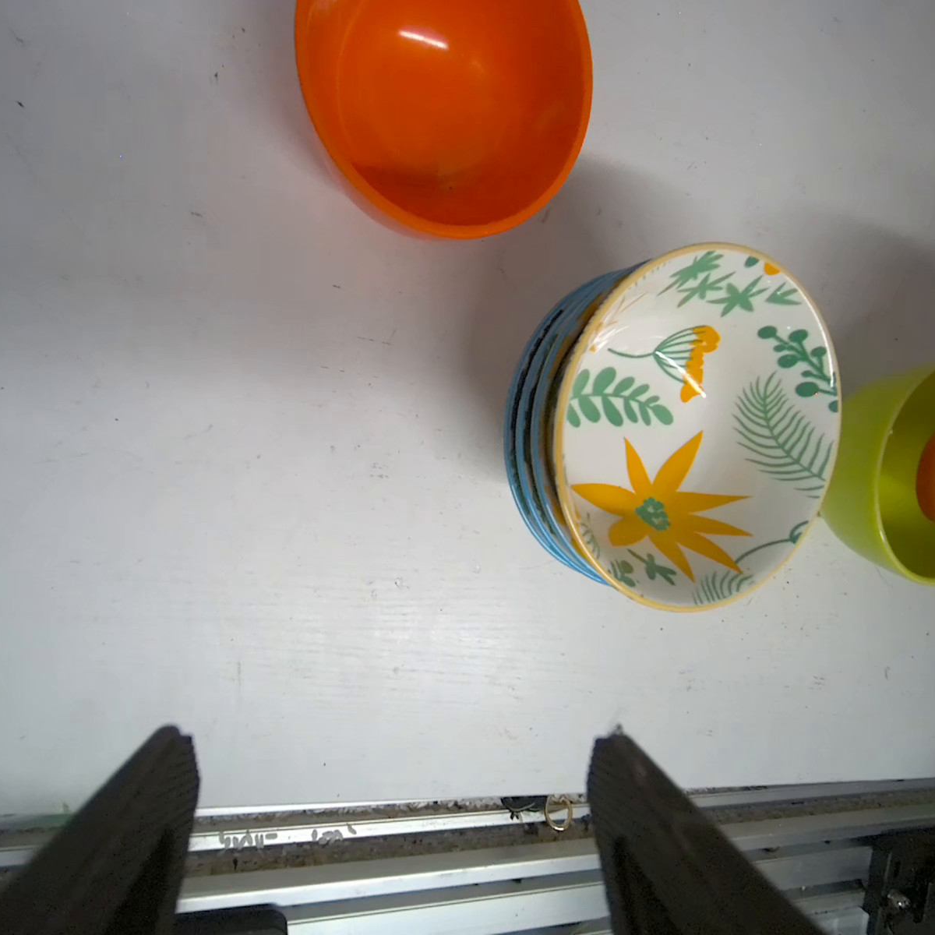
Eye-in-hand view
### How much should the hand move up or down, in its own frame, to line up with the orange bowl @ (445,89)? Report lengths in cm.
Up: 11.9 centimetres.

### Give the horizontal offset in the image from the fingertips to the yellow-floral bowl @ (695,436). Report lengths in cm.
Right: 13.1 centimetres.

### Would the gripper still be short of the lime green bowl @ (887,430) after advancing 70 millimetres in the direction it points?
Yes.

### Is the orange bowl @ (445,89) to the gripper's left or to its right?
Right.

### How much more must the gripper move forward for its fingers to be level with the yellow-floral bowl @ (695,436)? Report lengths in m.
About 0.148 metres.

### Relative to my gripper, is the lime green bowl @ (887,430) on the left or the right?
Right.

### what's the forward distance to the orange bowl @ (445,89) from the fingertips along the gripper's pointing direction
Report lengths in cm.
About 20.7 centimetres.

